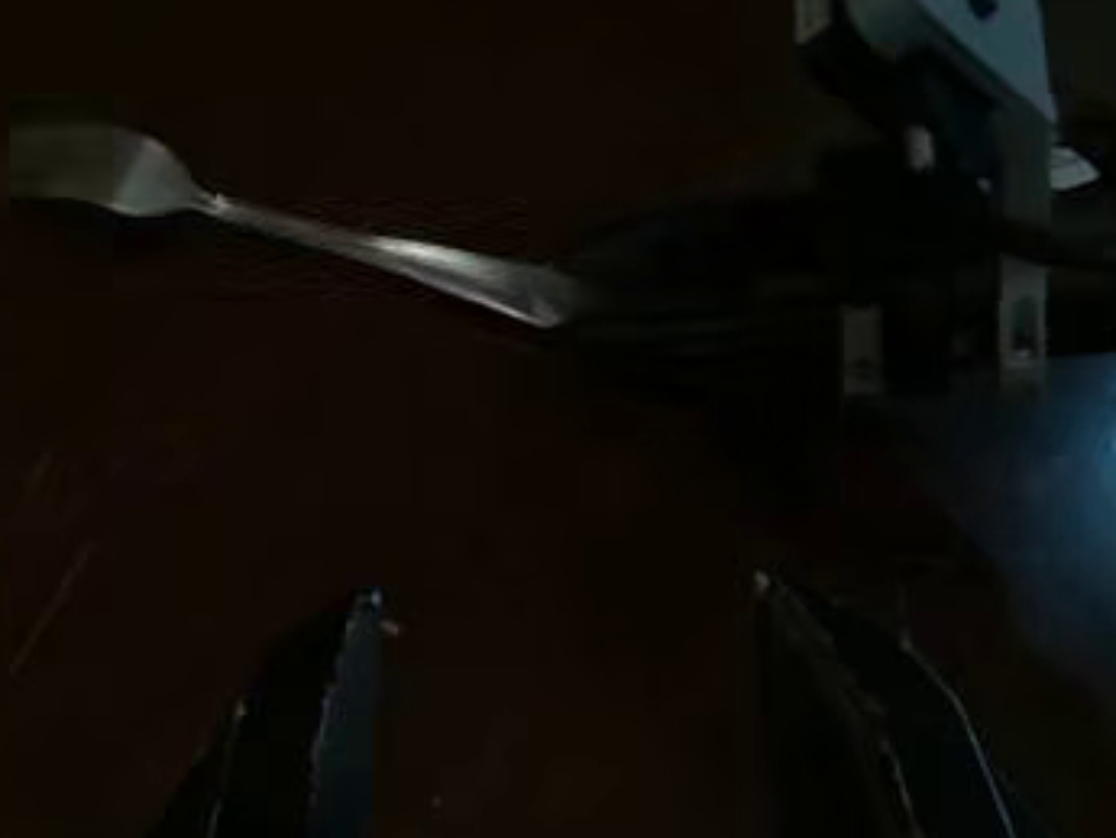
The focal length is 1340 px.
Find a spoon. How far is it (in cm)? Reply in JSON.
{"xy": [124, 173], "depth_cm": 33.7}
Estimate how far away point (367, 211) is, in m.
0.35
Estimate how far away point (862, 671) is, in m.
0.09
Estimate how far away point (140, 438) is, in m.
0.30
